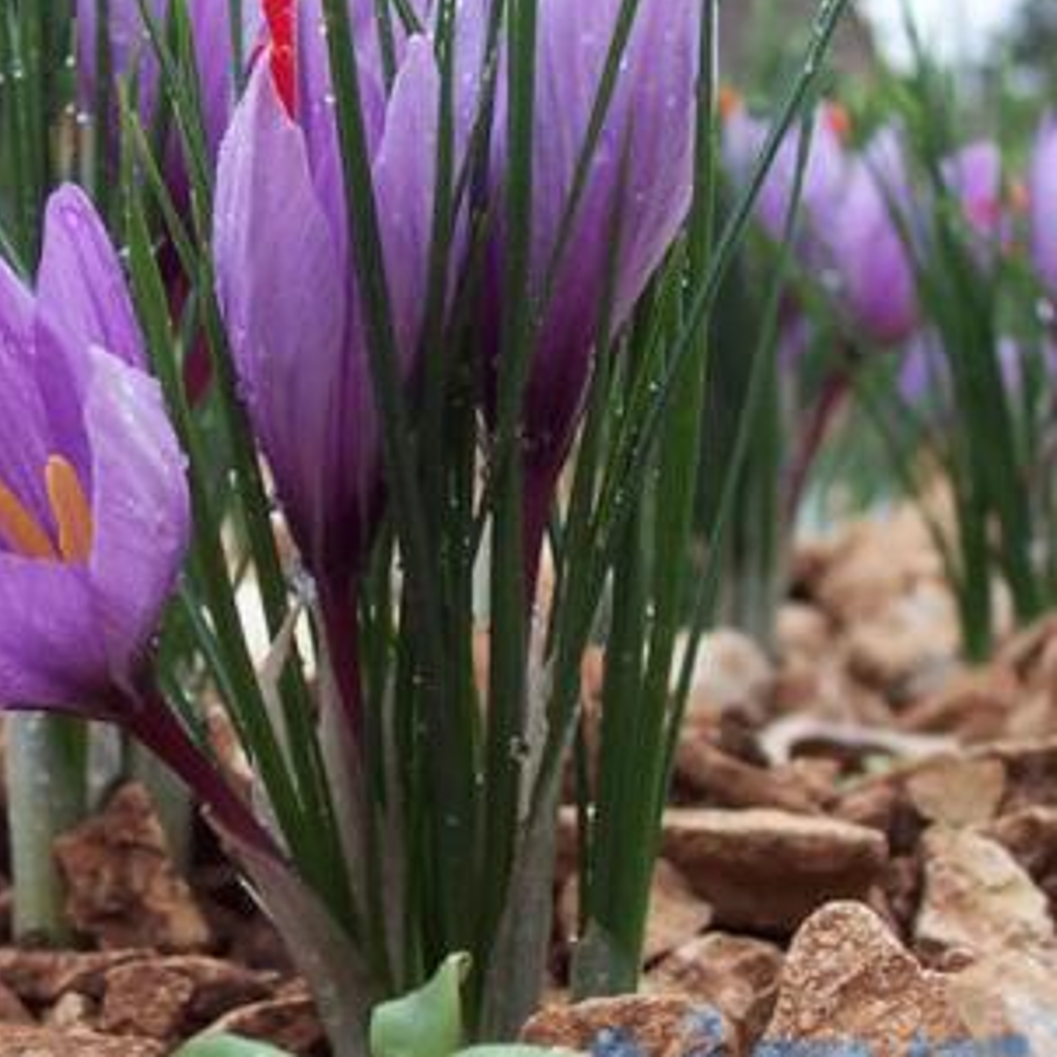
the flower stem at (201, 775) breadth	0.003 m
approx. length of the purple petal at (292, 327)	0.043 m
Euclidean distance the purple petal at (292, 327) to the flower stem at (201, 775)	0.043 m
